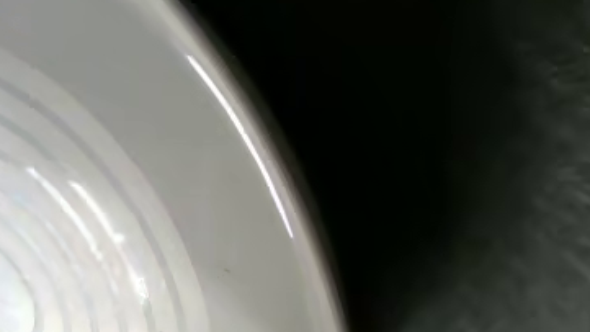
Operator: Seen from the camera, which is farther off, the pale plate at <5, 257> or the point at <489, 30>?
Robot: the pale plate at <5, 257>
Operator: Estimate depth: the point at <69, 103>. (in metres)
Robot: around 0.101 metres
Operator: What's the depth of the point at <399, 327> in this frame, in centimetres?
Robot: around 9.2 centimetres
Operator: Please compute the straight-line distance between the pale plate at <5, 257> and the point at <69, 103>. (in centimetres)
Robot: around 4.1 centimetres
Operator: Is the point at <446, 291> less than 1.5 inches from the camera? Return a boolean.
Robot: false
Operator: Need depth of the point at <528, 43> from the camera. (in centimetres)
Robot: around 7.0 centimetres
